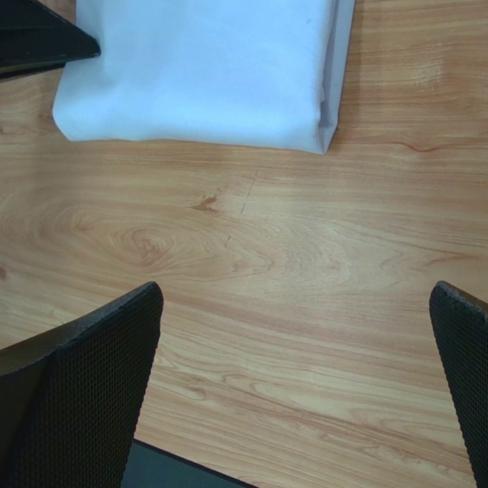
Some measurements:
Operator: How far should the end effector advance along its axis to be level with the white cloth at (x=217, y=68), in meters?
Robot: 0.185 meters along the approach axis.
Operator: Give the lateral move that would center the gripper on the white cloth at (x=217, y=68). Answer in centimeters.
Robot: About 5.3 centimeters left, I think.
